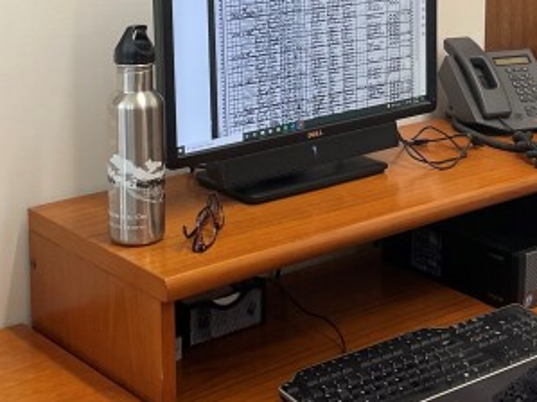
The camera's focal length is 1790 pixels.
the stainless steel water bottle located at (137, 146) how wide
[A] 9 cm
[B] 14 cm
[C] 6 cm
=> [C]
Report the depth value at the stainless steel water bottle located at (137, 146).
[A] 437 cm
[B] 623 cm
[C] 307 cm
[D] 215 cm
=> [D]
What is the real-world size of the stainless steel water bottle located at (137, 146) at its longest?
[A] 26 cm
[B] 38 cm
[C] 19 cm
[D] 54 cm
=> [A]
What's the depth of the computer monitor located at (291, 42) in this frame?
[A] 395 cm
[B] 237 cm
=> [B]
